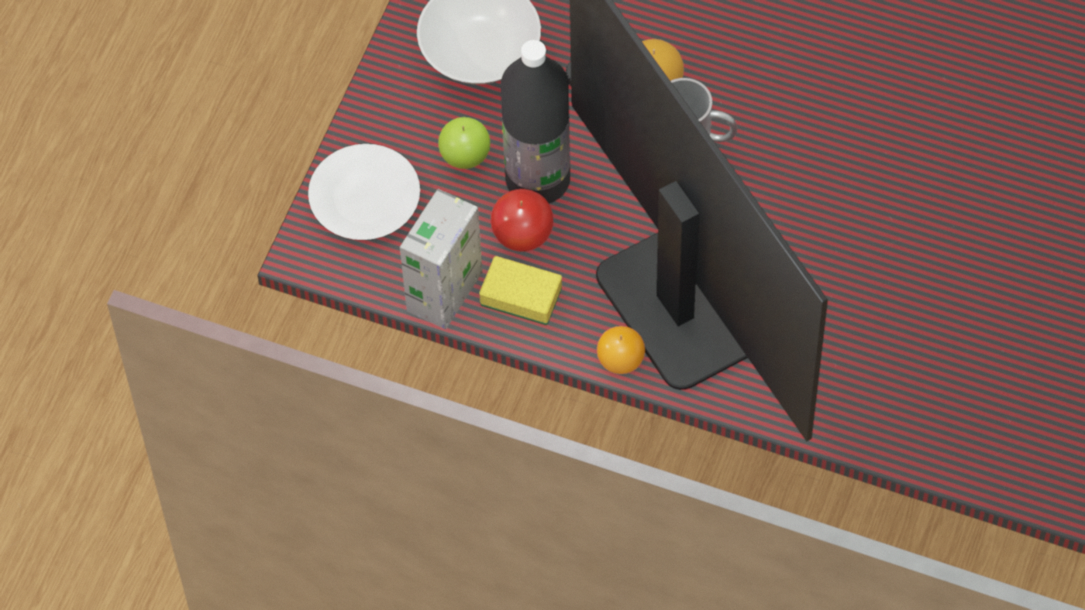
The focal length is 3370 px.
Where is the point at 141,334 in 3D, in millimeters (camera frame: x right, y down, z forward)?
(-473, 34, 3977)

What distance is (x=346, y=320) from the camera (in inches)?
214.69

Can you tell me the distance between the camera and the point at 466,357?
541.6 centimetres

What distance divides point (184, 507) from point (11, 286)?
3.971 feet

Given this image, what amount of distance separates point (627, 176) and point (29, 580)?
137.4 centimetres

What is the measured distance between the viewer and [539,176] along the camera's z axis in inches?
175.41

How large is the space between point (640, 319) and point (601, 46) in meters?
0.395

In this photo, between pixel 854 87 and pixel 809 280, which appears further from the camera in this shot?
pixel 854 87

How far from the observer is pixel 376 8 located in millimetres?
5749

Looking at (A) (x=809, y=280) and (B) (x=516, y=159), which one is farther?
(B) (x=516, y=159)

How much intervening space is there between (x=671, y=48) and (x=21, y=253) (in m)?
1.435

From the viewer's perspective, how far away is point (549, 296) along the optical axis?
441.2 centimetres

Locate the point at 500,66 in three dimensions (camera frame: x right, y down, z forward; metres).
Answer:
(-0.058, -0.328, 4.624)

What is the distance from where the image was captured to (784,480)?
5299 millimetres

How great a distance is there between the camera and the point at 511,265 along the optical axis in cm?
443.6

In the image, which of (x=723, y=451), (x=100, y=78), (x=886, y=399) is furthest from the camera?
(x=100, y=78)

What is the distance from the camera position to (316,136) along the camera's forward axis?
5.625 meters
